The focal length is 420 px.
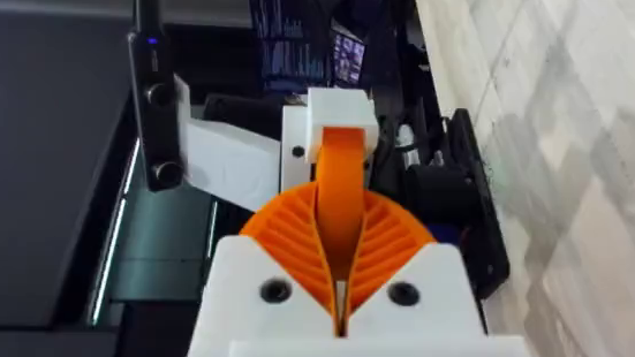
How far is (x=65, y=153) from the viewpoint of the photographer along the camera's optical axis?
278.4 cm

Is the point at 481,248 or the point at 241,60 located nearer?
the point at 481,248

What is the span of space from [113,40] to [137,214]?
4.869 ft

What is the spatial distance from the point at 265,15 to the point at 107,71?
5.867ft

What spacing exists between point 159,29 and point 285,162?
126mm

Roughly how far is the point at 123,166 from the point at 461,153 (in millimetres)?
3197

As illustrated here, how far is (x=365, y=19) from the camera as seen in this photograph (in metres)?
1.308

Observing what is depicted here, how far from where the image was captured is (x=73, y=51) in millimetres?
3290

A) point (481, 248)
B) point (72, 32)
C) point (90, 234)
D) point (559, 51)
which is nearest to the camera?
point (559, 51)

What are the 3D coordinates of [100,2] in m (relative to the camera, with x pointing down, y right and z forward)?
(-1.393, -1.713, 3.374)

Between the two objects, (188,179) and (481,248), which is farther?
(481,248)

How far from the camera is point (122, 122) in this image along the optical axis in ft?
10.183

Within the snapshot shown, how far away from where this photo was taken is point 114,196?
118.30 inches

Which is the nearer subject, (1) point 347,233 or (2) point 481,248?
(1) point 347,233

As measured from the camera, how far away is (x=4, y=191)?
2.548 metres

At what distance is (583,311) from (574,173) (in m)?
0.090

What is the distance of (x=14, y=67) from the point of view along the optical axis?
122.18 inches

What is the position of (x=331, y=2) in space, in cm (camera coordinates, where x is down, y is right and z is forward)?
(-65.0, 5.1, 155.8)

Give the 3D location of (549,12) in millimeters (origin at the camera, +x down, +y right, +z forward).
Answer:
(-128, 178, 321)

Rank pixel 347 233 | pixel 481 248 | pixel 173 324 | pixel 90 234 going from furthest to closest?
1. pixel 90 234
2. pixel 173 324
3. pixel 481 248
4. pixel 347 233

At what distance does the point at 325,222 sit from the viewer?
14.7cm

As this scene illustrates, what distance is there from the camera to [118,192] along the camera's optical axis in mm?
3055

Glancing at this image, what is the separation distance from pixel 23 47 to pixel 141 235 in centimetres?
170.4
